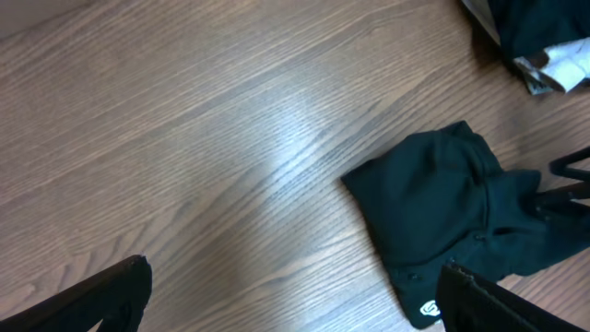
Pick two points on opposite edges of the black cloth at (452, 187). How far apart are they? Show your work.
True span ≈ 19.2 cm
Edges: (425, 133), (497, 279)
Span in pixels = sqrt((497 - 425)^2 + (279 - 133)^2) = 163 px
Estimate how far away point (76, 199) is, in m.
0.329
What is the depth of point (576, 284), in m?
0.386
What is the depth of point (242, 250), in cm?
34.4
